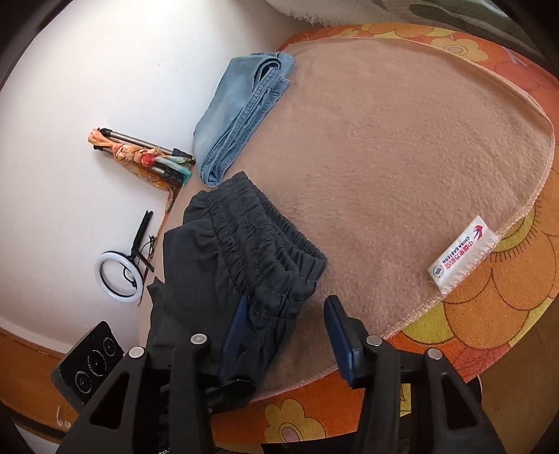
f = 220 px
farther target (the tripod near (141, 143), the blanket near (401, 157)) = The tripod.
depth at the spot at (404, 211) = 11.1 cm.
